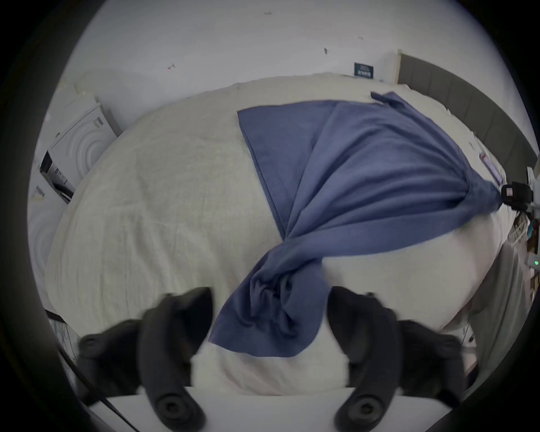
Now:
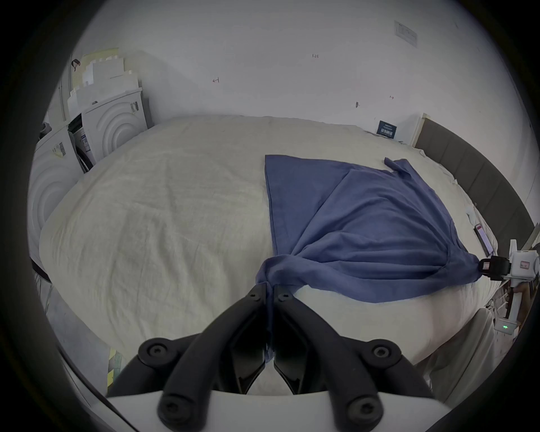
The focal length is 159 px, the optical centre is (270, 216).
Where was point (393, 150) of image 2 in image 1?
[377, 86]
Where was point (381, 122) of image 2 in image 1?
[356, 64]
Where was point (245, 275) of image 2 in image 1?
[239, 246]
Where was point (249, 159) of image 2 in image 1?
[221, 121]
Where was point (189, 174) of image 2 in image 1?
[159, 157]
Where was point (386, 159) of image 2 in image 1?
[373, 93]
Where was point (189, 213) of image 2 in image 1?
[163, 195]
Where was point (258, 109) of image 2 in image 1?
[223, 80]
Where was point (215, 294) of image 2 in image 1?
[206, 281]
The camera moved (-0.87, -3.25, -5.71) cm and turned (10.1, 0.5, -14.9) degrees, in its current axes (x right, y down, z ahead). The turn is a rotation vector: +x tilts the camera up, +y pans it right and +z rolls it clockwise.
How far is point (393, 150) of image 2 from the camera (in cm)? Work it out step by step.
Same point in image 1: (377, 86)
Lens distortion: too large to triangulate
Depth by eye ≈ 64.9 cm
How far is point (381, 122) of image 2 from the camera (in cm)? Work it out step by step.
Same point in image 1: (356, 64)
Lens distortion: too large to triangulate
Depth by eye ≈ 88.8 cm
